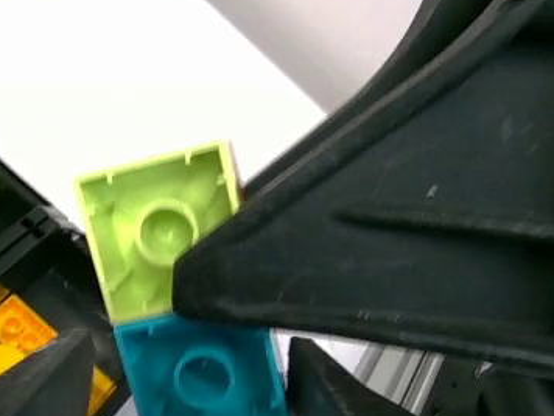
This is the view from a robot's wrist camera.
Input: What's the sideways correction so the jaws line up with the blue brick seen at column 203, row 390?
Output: 0.005 meters right
